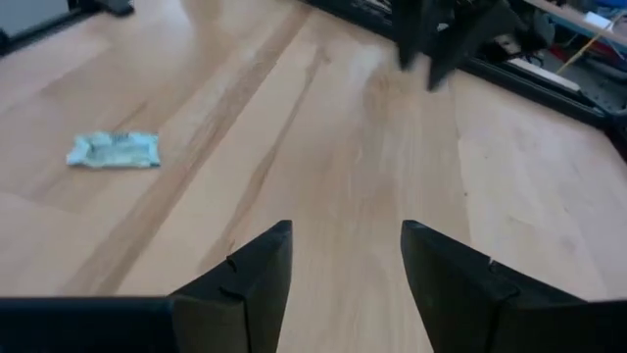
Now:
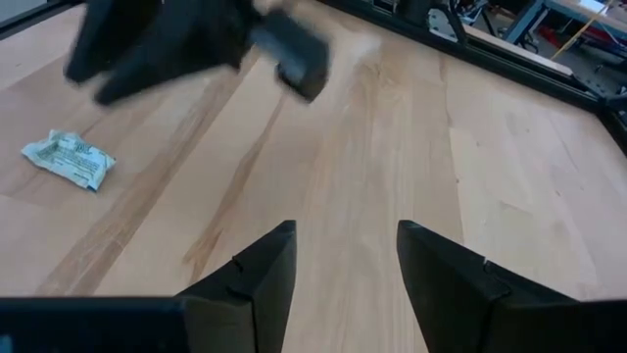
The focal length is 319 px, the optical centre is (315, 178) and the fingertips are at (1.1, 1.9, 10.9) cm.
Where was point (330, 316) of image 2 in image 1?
[341, 322]
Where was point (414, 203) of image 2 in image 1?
[423, 213]
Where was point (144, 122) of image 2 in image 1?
[163, 127]
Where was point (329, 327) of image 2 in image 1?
[340, 333]
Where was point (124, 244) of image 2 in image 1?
[142, 249]
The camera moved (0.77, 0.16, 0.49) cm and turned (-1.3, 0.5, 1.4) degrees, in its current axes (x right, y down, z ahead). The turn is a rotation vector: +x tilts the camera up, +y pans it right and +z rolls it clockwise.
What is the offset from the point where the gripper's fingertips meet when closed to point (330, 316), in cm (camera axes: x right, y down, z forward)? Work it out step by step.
Same point in image 1: (341, 322)
Lens distortion: small, but the point shifts too little to triangulate reliably
Depth: about 19.4 cm
Right of the camera = (x - centre x) * depth / focal length = (330 - 315) * 19.4 / 319 = 0.9 cm
Down from the camera = (y - centre y) * depth / focal length = (316 - 178) * 19.4 / 319 = 8.4 cm
Offset = (right, down, depth) - fingertips = (0.9, 8.4, 19.4) - (1.1, 1.9, 10.9) = (-0.2, 6.5, 8.5) cm
If I closed now, would that point be between the fingertips? no
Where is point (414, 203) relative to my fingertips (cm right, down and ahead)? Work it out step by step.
Same point in image 1: (423, 213)
Lens distortion: small
Corrected for the turn = (423, 213) rotated by (1.3, -0.5, -1.4) degrees = (420, 203)
Disparity in x = 420 - 414 = 6 px, too small to triangulate
Depth: about 27.7 cm
Right of the camera = (x - centre x) * depth / focal length = (414 - 315) * 27.7 / 319 = 8.6 cm
Down from the camera = (y - centre y) * depth / focal length = (203 - 178) * 27.7 / 319 = 2.2 cm
Offset = (right, down, depth) - fingertips = (8.6, 2.2, 27.7) - (1.1, 1.9, 10.9) = (7.5, 0.3, 16.8) cm
If I closed now, would that point be between the fingertips? no
